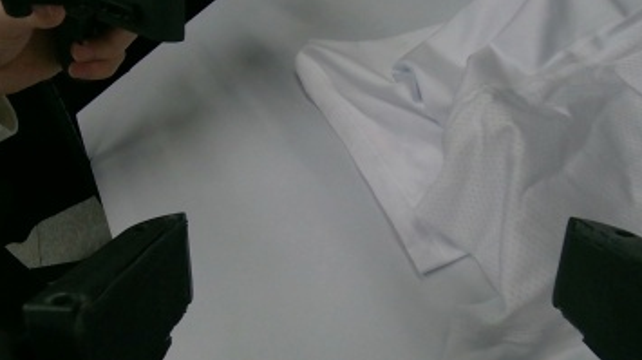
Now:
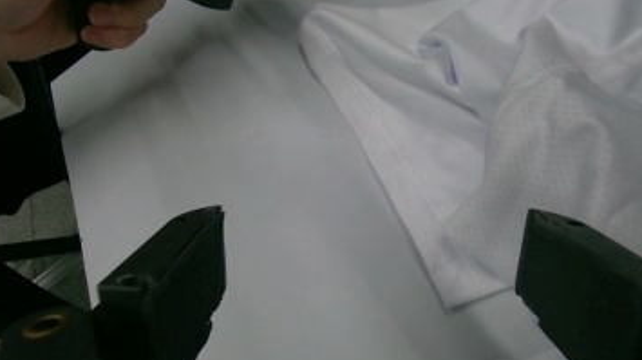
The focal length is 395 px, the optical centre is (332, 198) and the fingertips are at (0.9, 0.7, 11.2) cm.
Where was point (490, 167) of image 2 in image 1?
[444, 161]
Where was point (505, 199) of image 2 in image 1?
[456, 185]
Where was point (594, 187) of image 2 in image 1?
[513, 170]
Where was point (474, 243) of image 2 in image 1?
[438, 221]
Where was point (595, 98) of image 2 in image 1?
[515, 107]
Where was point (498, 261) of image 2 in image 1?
[456, 234]
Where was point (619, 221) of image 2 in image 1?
[531, 193]
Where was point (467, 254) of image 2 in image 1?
[434, 231]
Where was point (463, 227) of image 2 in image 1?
[429, 209]
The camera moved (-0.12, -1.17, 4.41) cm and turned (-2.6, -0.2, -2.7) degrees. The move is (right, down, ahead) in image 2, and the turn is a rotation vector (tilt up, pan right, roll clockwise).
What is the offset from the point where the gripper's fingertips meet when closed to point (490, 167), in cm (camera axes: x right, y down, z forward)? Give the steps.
Match in image 1: (444, 161)
Lens distortion: small
With the camera's turn undone = (444, 161) rotated by (2.6, 0.2, 2.7) degrees = (448, 148)
Parallax in x = 448 − 490 = -42 px
Pixels from centre = 448 − 332 = 116 px
Depth = (focal length × move right − pixels from centre × move ahead) ÷ parallax = (395 × (-0.12) − 116 × 4.41) ÷ (-42) = (-47.4 − 511.56) ÷ (-42) = -558.96 ÷ (-42) = 13.3 cm
Right of the camera = (x − centre x) × depth ÷ focal length = (490 − 332) × 13.3 ÷ 395 = 5.3 cm
Down from the camera = (y − centre y) × depth ÷ focal length = (167 − 198) × 13.3 ÷ 395 = -1.0 cm
Offset = (right, down, depth) − fingertips = (5.3, -1.0, 13.3) − (0.9, 0.7, 11.2) = (4.4, -1.7, 2.1) cm
Is that point where the fingertips would close? no
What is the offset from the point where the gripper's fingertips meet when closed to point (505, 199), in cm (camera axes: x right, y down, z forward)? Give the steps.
Match in image 1: (456, 185)
Lens distortion: small
With the camera's turn undone = (456, 185) rotated by (2.6, 0.2, 2.7) degrees = (459, 173)
Parallax in x = 459 − 505 = -46 px
Pixels from centre = 459 − 332 = 127 px
Depth = (focal length × move right − pixels from centre × move ahead) ÷ parallax = (395 × (-0.12) − 127 × 4.41) ÷ (-46) = (-47.4 − 560.07) ÷ (-46) = -607.47 ÷ (-46) = 13.2 cm
Right of the camera = (x − centre x) × depth ÷ focal length = (505 − 332) × 13.2 ÷ 395 = 5.8 cm
Down from the camera = (y − centre y) × depth ÷ focal length = (199 − 198) × 13.2 ÷ 395 = 0.0 cm
Offset = (right, down, depth) − fingertips = (5.8, 0.0, 13.2) − (0.9, 0.7, 11.2) = (4.9, -0.7, 2.0) cm
Is that point where the fingertips would close? no
